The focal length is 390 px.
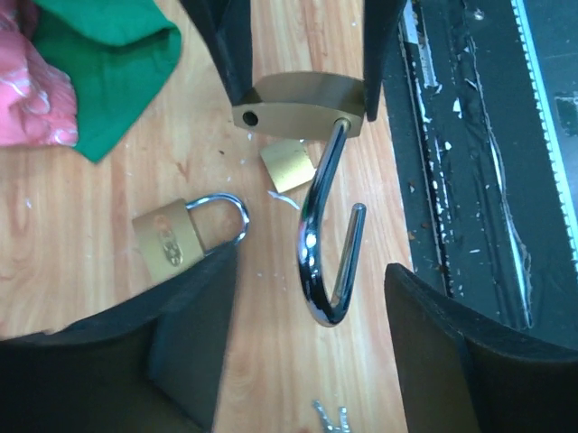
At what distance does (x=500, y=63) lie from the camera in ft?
1.260

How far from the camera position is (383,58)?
14.9 cm

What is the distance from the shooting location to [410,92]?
387mm

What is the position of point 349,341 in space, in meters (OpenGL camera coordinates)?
(0.053, -0.109, -0.336)

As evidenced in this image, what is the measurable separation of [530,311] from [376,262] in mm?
142

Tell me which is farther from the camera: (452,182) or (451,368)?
(452,182)

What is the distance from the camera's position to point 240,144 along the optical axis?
38.1cm

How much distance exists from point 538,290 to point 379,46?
0.298 meters

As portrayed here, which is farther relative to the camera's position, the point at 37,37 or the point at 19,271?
the point at 37,37

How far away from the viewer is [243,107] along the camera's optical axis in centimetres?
16.9

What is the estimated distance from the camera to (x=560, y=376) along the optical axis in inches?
1.70

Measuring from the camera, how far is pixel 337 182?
0.368 meters

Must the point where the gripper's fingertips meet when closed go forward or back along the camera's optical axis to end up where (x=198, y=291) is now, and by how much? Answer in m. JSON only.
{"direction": "back", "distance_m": 0.047}

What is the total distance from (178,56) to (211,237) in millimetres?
189

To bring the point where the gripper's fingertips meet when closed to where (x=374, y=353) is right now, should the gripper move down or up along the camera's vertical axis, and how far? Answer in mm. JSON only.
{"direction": "down", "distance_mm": 99}

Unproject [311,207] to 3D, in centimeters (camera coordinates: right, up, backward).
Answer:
(0.7, 0.3, -11.8)

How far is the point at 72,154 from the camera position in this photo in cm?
38.7

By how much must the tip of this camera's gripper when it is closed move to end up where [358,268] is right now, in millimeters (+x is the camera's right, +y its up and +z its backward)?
(56, -27, -201)

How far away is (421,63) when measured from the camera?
392mm

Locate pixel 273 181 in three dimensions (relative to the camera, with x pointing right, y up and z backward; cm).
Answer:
(-1.4, 3.3, -37.2)

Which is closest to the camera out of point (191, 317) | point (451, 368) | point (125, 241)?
point (451, 368)

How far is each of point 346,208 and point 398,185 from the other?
0.180 ft

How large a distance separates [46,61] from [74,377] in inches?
17.81

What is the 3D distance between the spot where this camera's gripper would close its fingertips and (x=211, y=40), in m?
0.096

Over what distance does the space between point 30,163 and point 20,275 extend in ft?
0.352

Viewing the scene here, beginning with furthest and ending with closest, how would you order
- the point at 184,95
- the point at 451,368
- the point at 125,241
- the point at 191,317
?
the point at 184,95 > the point at 125,241 > the point at 191,317 > the point at 451,368

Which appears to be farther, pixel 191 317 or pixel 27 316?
pixel 27 316
